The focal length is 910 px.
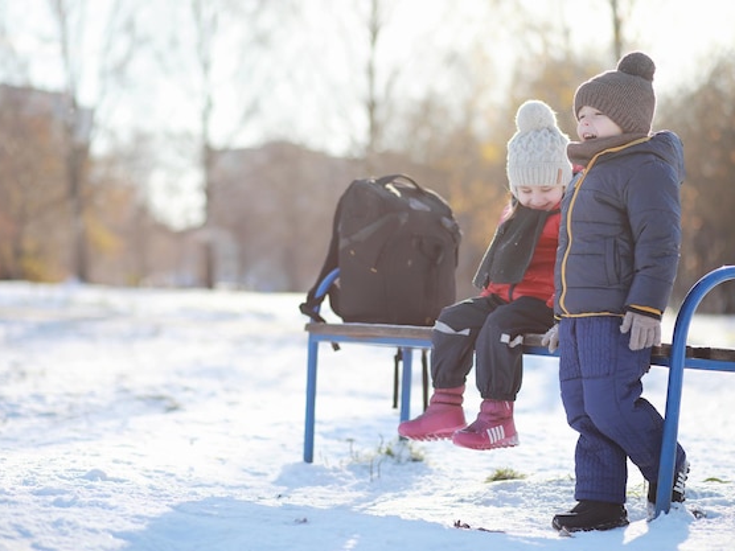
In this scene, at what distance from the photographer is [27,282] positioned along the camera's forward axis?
27.8m

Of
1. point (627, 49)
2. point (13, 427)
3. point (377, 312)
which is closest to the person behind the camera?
point (377, 312)

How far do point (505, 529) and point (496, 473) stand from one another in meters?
1.07

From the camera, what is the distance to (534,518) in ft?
10.9

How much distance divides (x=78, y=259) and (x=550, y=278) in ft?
77.8

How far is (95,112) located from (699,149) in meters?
15.4

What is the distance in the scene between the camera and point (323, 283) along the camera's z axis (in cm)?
465

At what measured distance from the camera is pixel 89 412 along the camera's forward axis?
5.91 meters

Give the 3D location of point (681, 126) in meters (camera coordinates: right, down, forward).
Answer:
(6.71, -3.19, 19.47)

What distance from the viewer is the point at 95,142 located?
24984mm

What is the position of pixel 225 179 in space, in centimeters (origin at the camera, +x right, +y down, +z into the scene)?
(-422, -286, 2703)

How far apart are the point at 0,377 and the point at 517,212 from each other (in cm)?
509

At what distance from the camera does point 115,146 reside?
28125 mm

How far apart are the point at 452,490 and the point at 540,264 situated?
1.07 meters

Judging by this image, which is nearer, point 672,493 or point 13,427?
point 672,493

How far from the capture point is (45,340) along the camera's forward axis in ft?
36.3

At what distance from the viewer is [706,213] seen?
19.8m

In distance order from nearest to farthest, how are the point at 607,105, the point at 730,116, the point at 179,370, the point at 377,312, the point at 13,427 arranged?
the point at 607,105 < the point at 377,312 < the point at 13,427 < the point at 179,370 < the point at 730,116

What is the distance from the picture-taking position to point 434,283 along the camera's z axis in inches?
181

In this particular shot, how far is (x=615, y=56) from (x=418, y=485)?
10.9 metres

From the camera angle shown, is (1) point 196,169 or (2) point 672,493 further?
(1) point 196,169

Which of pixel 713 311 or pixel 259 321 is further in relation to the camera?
pixel 713 311

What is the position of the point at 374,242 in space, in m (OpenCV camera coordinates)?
(0.04, -0.16, 4.48)
